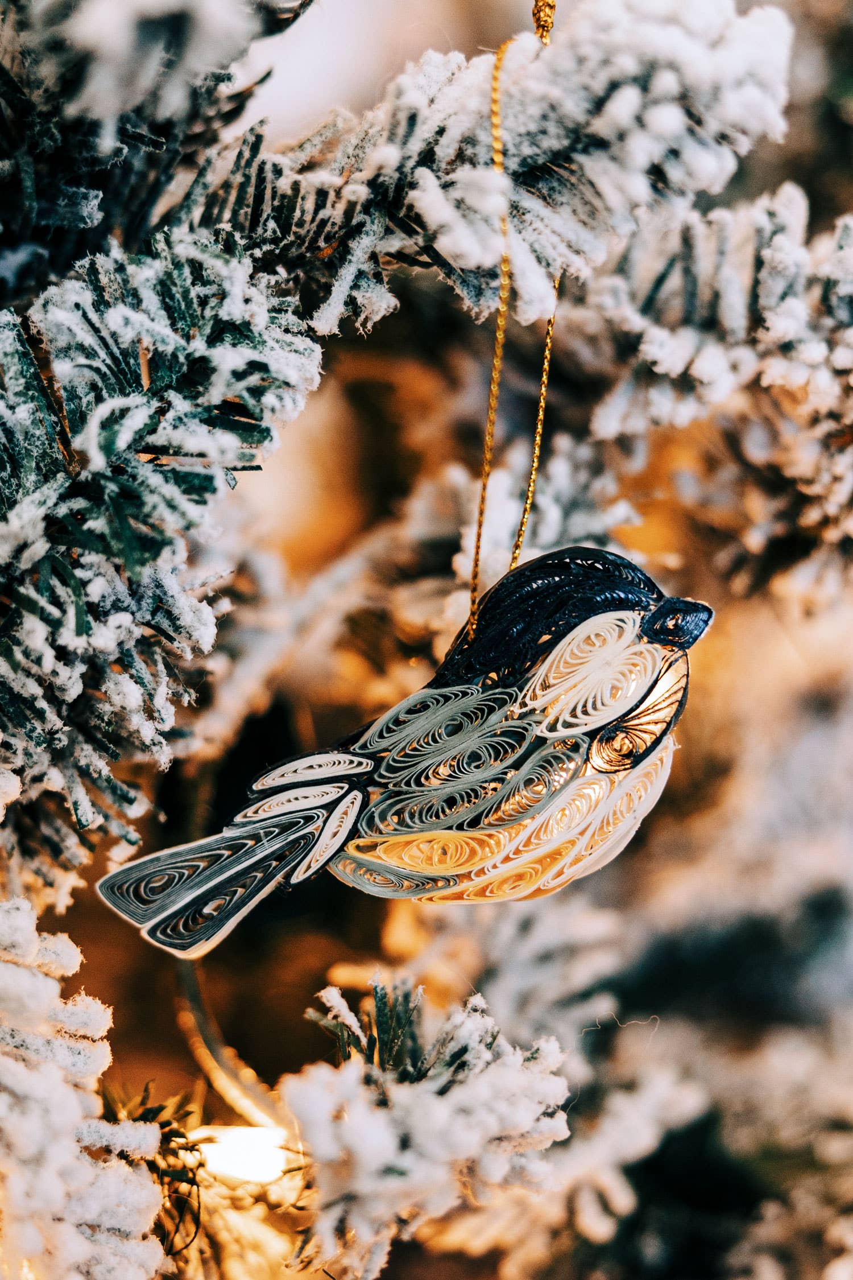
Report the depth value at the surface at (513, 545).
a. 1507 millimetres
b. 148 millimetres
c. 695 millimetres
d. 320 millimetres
b.
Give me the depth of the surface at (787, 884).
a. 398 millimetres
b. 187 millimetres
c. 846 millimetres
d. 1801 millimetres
b.
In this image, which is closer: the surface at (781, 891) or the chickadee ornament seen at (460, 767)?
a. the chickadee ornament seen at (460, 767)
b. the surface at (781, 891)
a.
